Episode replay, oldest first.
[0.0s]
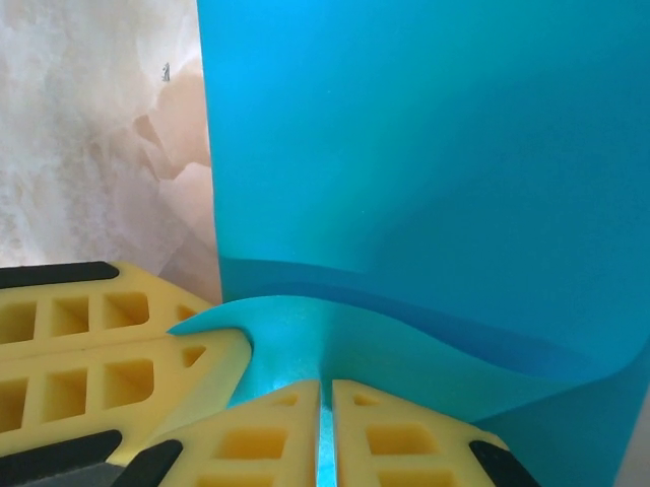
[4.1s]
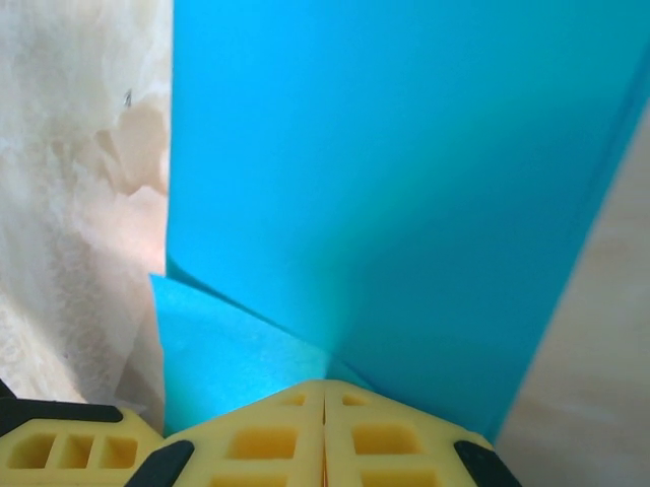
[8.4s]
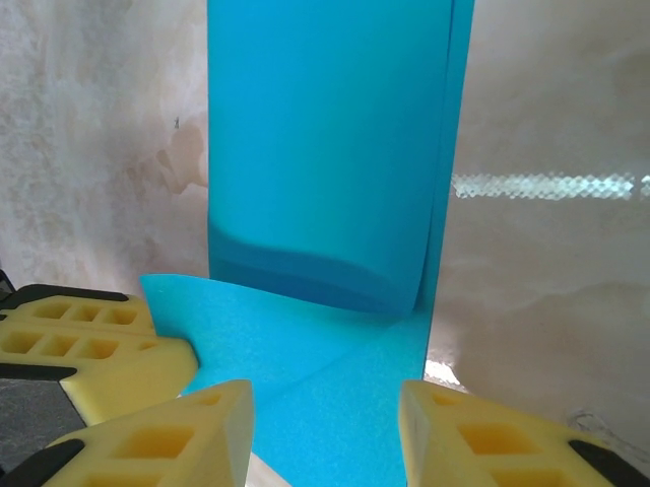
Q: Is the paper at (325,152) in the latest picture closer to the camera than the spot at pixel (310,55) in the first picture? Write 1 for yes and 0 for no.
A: 0
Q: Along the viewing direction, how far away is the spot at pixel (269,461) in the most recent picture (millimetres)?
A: about 161 millimeters
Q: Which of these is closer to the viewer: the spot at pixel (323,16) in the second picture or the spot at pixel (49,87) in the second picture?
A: the spot at pixel (323,16) in the second picture
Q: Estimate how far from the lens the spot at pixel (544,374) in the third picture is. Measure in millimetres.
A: about 84 millimeters
